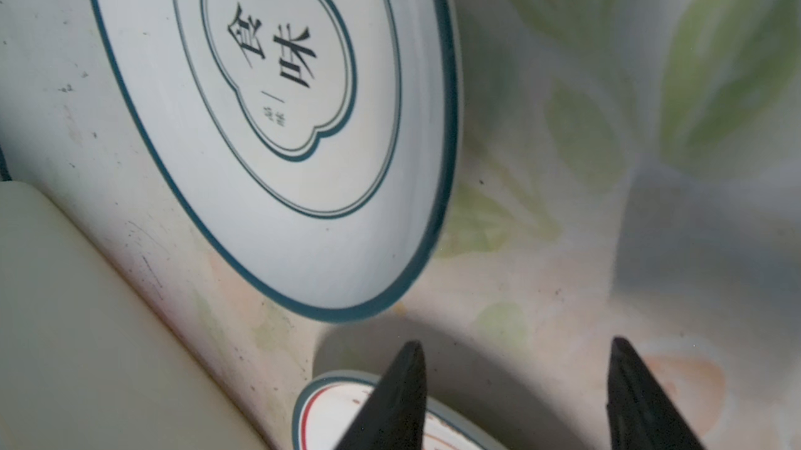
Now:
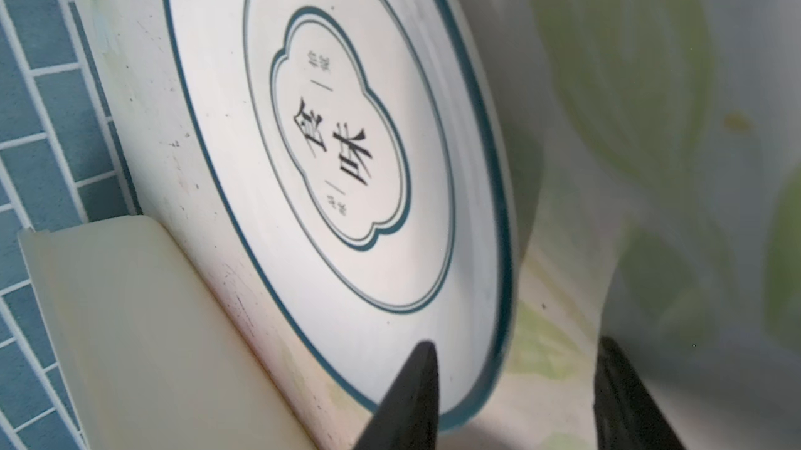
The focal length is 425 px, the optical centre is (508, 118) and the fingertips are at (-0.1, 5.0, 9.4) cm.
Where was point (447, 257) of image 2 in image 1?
[390, 149]
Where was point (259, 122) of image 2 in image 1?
[184, 38]
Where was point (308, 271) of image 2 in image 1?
[237, 193]
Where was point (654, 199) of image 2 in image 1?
[578, 58]
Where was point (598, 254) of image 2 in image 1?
[530, 119]
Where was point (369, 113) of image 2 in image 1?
[315, 9]
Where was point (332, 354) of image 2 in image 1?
[264, 271]
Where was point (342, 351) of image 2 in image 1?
[274, 266]
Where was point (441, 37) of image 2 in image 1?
out of view
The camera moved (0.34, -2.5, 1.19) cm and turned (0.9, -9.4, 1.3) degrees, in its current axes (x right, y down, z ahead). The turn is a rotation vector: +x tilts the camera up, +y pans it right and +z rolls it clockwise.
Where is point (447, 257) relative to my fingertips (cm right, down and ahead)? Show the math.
Same point in image 1: (390, 149)
Lens distortion: small
With the camera's turn undone = (390, 149) rotated by (-0.9, 9.4, -1.3) degrees = (463, 156)
Disparity in y = 156 - 257 = -101 px
Pixels from centre = 156 - 118 = 38 px
Depth = (focal length × move down - pixels from centre × move ahead) / disparity = (425 × (-2.5) - 38 × 1.19) / (-101) = (-1062.5 - 45.22) / (-101) = -1107.72 / (-101) = 11.0 cm
Right of the camera ≈ -1.6 cm
Down from the camera ≈ 3.4 cm
From the fingertips = (right, down, depth) - fingertips = (-1.6, 3.4, 11.0) - (-0.1, 5.0, 9.4) = (-1.5, -1.6, 1.6) cm
Between the fingers? no
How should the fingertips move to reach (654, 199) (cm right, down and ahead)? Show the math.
Same point in image 1: (578, 58)
Lens distortion: small
With the camera's turn undone = (578, 58) rotated by (-0.9, 9.4, -1.3) degrees = (651, 60)
Disparity in y = 60 - 199 = -139 px
Pixels from centre = 60 - 118 = -58 px
Depth = (focal length × move down - pixels from centre × move ahead) / disparity = (425 × (-2.5) - (-58) × 1.19) / (-139) = (-1062.5 - (-69.02)) / (-139) = -993.48 / (-139) = 7.1 cm
Right of the camera = (x - centre x) × depth / focal length = (654 - 508) × 7.1 / 425 = 2.4 cm
Down from the camera = (y - centre y) × depth / focal length = (199 - 118) × 7.1 / 425 = 1.4 cm
From the fingertips = (right, down, depth) - fingertips = (2.4, 1.4, 7.1) - (-0.1, 5.0, 9.4) = (2.5, -3.6, -2.3) cm
Between the fingers? no
